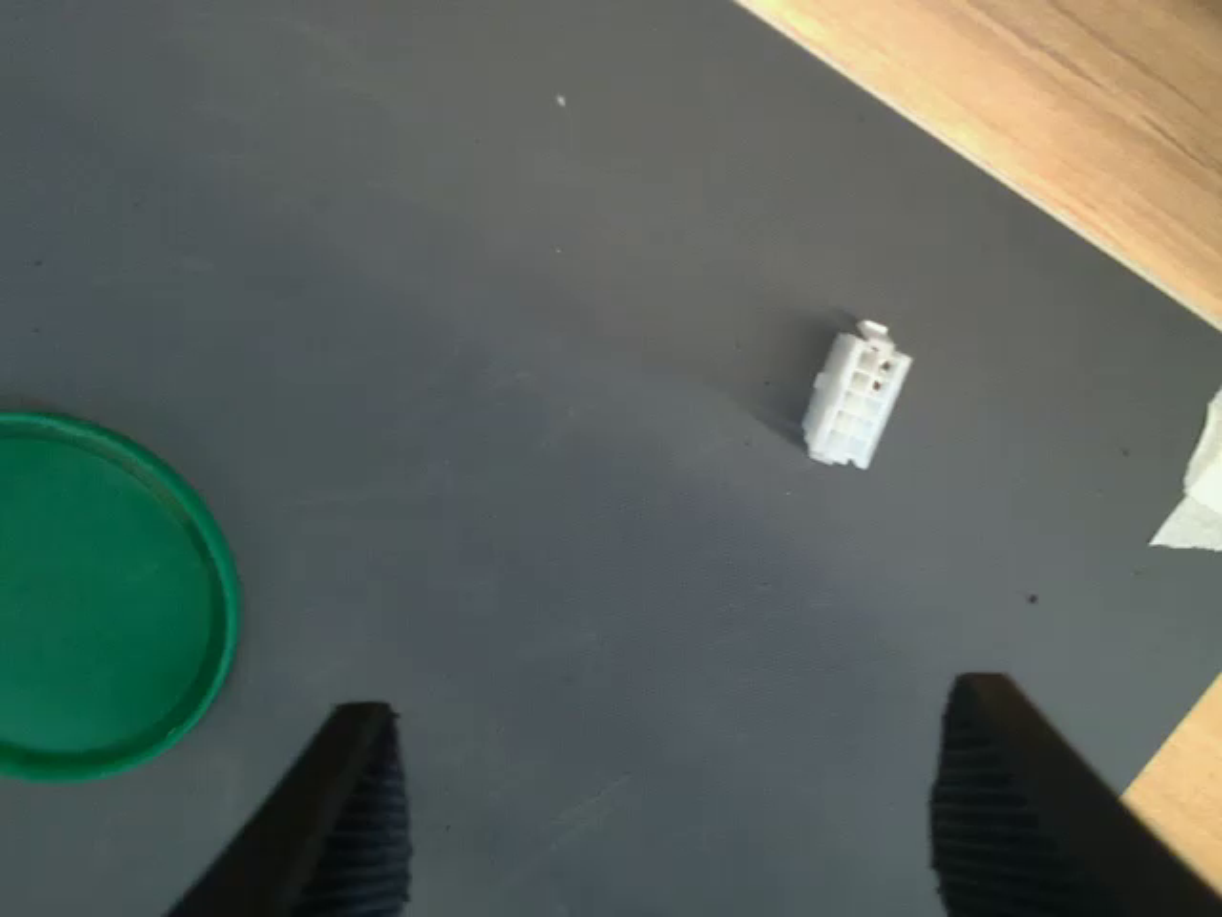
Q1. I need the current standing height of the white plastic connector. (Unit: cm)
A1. 2.3 cm

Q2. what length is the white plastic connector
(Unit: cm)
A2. 3.3 cm

